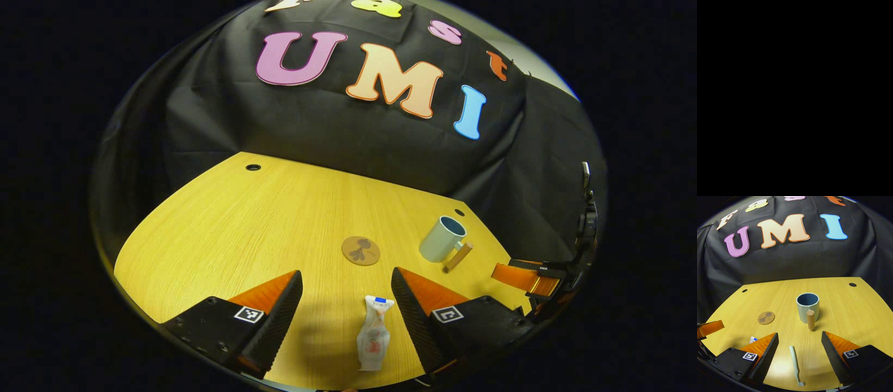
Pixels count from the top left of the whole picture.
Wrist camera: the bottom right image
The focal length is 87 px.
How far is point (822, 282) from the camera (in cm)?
62.1
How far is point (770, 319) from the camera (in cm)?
35.9
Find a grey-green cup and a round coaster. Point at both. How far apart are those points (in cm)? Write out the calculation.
Grey-green cup: at (808, 307), depth ≈ 27.1 cm
Round coaster: at (766, 317), depth ≈ 37.2 cm
Offset in the image plane ≈ 19.3 cm
Depth offset = 37.2 - 27.1 = 10.1 cm
Straight-line distance = sqrt(offset in the image plane^2 + depth offset^2) = sqrt(19.3^2 + 10.1^2) = 21.8 cm
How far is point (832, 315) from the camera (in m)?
0.335
